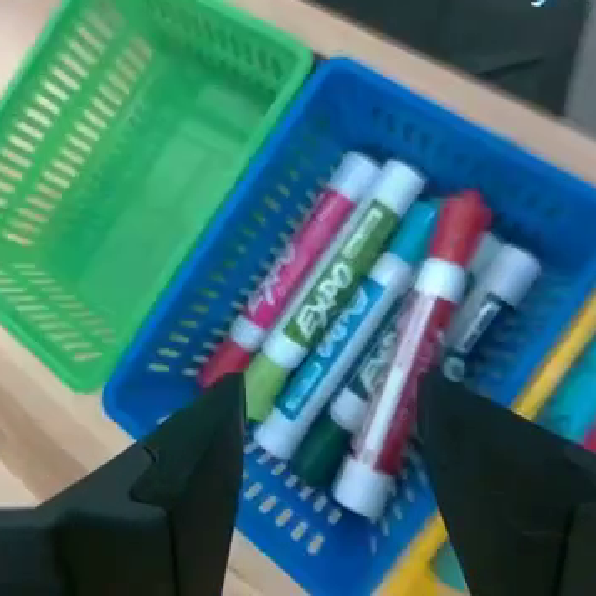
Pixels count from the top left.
fingertips to the green bin at [154, 86] along approach axis: 19.2 cm
end effector tip to the red cap at [464, 221] distance: 10.9 cm
the green bin at [154, 86] lateral position vs fingertips: left 7.2 cm
lateral correction for the blue bin at [355, 111]: right
hand move to the red marker at [370, 464]: right 2.1 cm, down 6.4 cm, forward 5.9 cm
the green-capped marker at [297, 335] z-depth: 21.4 cm
EE vertical move in image to aim at the blue bin at [355, 111]: up
